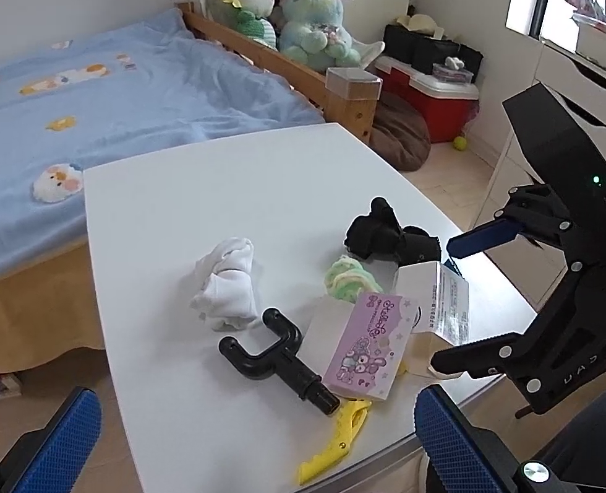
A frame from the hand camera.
**Question:** what is distance of pixel column 438, row 32 to the camera
No need to be exact.
**Answer:** Pixel column 438, row 32 sits about 1.45 m away.

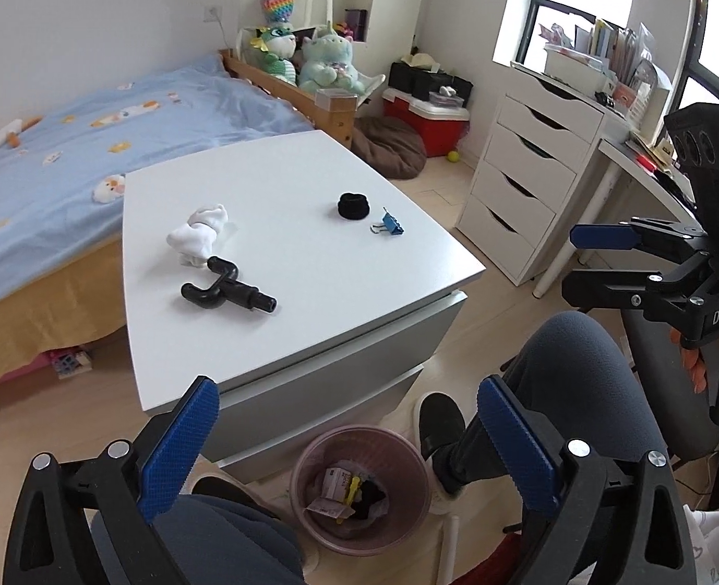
**Question:** what is distance of pixel column 234, row 461 to the camera
No need to be exact.
**Answer:** Pixel column 234, row 461 sits about 0.35 m away.

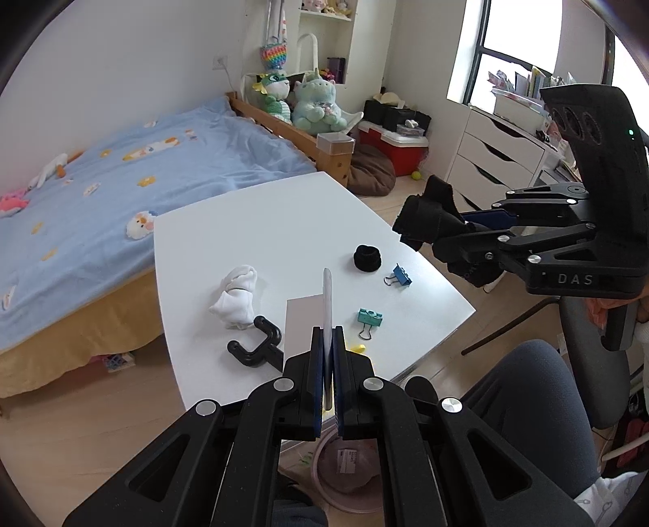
**Question:** what is distance of pixel column 323, row 331 to the camera
No need to be exact.
**Answer:** Pixel column 323, row 331 sits about 0.11 m away.

